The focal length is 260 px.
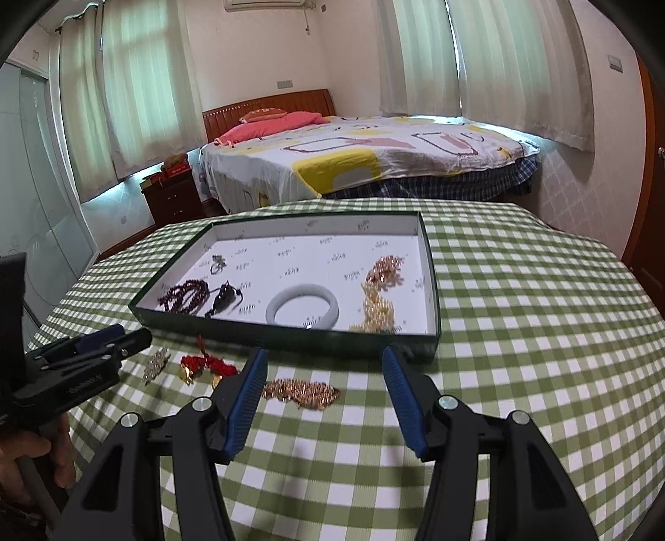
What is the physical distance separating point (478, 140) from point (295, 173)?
3.151ft

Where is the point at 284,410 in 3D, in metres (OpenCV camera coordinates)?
(-0.034, 0.101, 0.168)

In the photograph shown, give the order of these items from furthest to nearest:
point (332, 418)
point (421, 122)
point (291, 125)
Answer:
point (291, 125), point (421, 122), point (332, 418)

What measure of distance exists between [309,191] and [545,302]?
0.474 m

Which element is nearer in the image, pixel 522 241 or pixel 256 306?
pixel 256 306

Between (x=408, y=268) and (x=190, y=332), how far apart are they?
0.246 m

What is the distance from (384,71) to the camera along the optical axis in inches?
64.56

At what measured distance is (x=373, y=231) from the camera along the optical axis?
1.167 ft

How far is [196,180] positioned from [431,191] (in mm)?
2179

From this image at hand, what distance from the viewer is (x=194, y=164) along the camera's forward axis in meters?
2.040

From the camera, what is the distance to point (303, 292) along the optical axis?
26.9 cm

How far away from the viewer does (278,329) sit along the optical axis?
19.1cm

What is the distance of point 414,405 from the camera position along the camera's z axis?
7.5 cm

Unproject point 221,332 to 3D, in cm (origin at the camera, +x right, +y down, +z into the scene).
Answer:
(-9.9, 5.5, 21.5)

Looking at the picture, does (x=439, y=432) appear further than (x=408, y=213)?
No

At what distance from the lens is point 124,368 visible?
20.6 cm

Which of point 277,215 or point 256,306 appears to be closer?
point 256,306

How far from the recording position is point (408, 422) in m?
0.075

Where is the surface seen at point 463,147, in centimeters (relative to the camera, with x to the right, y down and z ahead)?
(51.3, -48.8, 85.5)

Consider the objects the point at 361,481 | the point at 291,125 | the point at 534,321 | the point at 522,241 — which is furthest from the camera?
the point at 291,125

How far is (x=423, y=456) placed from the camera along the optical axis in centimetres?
5.9

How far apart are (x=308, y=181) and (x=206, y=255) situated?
0.275m

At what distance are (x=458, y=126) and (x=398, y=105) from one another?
0.750 metres
